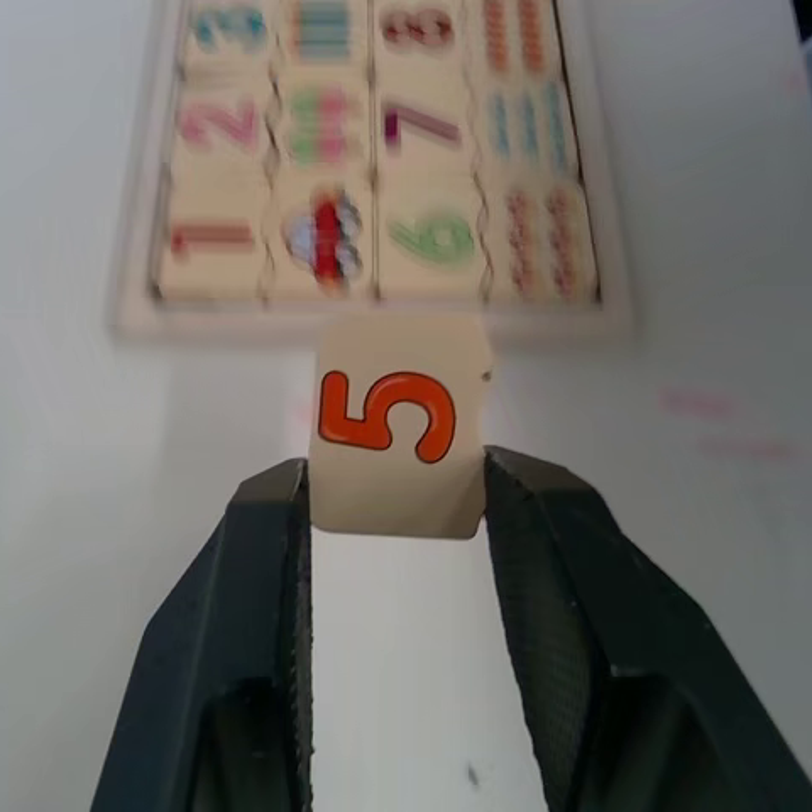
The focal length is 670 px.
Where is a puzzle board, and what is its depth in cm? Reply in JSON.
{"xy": [351, 153], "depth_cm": 17.9}
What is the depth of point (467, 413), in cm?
10.0
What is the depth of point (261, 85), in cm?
18.7
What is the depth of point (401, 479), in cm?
9.9
